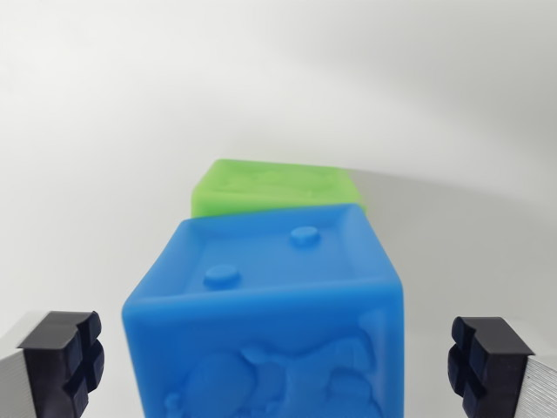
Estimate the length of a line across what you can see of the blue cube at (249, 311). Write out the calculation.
Real size ≈ 5.3 cm
Endpoints: (124, 311), (402, 311)
Apparent size = 402 - 124 = 278 px
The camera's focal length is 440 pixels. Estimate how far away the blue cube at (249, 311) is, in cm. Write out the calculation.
Depth = focal length * real size / apparent size = 440 * 5.3 / 278 = 8.4 cm
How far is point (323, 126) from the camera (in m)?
0.173
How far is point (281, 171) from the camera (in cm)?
16.6
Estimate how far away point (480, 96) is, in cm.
16.9
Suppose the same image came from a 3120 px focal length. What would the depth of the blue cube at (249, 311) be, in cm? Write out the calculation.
Depth = focal length * real size / apparent size = 3120 * 5.3 / 278 = 59.5 cm
